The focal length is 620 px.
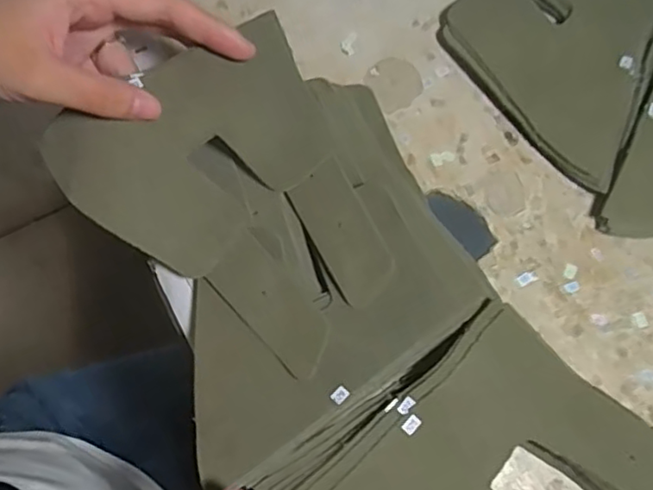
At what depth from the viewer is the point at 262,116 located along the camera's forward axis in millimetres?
296

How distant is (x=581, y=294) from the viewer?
322 millimetres

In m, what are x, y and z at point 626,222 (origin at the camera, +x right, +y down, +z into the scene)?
(0.149, -0.012, 0.325)

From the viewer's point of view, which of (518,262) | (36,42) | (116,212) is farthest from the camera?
(518,262)

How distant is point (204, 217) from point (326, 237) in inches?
2.34

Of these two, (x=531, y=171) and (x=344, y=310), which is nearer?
(x=344, y=310)

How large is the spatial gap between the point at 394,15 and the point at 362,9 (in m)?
0.02

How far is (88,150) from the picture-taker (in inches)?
11.11

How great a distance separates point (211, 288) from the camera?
11.64 inches

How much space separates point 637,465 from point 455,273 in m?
0.11

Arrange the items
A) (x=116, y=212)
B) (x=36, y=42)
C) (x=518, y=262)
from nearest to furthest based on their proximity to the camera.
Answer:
(x=36, y=42) < (x=116, y=212) < (x=518, y=262)

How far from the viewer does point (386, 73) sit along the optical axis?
351 mm

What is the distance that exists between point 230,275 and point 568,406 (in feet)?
0.54

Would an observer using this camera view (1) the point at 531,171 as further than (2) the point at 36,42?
Yes

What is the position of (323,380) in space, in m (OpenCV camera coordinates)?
(-0.002, 0.061, 0.282)

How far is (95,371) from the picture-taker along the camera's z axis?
509 millimetres

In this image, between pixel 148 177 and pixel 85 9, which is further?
pixel 148 177

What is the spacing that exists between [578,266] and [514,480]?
0.360 feet

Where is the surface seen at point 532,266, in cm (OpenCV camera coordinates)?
(10.3, 1.1, 32.4)

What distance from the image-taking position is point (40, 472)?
0.37 meters

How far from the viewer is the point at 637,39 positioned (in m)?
0.35

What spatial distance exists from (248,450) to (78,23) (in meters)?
0.21

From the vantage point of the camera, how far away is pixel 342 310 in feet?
0.97
